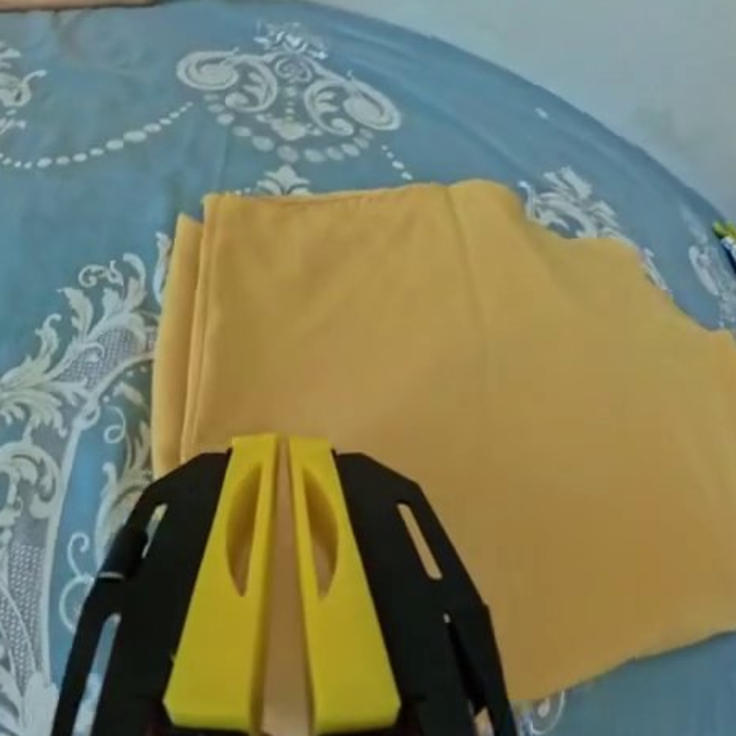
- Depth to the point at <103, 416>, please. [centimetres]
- The point at <103, 416> has a depth from the camera of 21.0 cm.
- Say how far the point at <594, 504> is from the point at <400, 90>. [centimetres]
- Between the point at <594, 504> and the point at <400, 90>, the distance is 50.1 cm.
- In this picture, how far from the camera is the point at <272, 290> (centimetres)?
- The point at <272, 290> appears at a camera distance of 28.3 cm.
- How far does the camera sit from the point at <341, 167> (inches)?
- The camera sees the point at <341, 167> at a depth of 15.5 in.
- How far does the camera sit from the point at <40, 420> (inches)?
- From the viewpoint of this photo, the point at <40, 420> is 7.8 in away.
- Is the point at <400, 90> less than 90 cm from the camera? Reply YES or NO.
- YES
